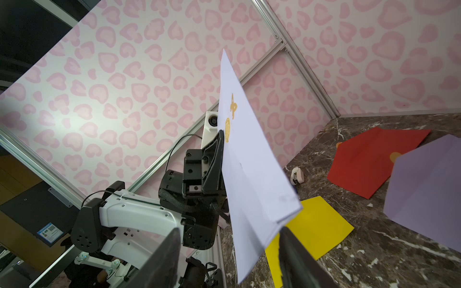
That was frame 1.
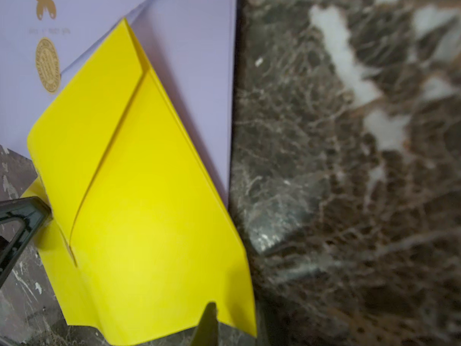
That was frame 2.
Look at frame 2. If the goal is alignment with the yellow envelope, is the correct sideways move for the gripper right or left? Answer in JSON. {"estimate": "left"}
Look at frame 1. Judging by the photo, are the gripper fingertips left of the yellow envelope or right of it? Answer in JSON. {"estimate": "left"}
